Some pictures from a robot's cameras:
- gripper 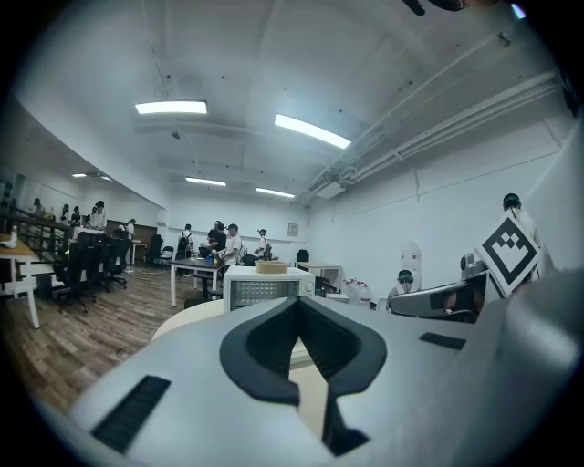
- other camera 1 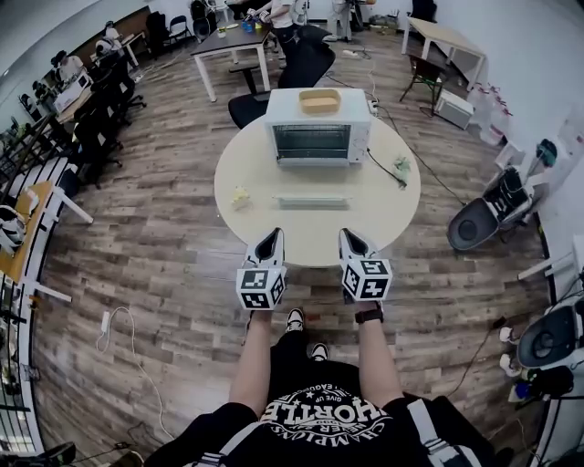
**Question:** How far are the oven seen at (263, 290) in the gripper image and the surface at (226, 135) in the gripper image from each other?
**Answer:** 9.8 feet.

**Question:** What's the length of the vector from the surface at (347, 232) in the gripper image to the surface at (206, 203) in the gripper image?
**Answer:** 14.7 feet.

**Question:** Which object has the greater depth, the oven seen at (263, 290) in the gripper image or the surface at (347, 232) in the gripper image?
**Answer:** The surface at (347, 232) in the gripper image.

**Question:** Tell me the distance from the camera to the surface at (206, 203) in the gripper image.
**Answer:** 13.7 feet.

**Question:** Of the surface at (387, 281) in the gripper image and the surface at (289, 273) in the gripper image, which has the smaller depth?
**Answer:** The surface at (289, 273) in the gripper image.

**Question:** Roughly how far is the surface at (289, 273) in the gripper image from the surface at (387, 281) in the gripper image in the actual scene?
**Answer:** 7.9 feet.

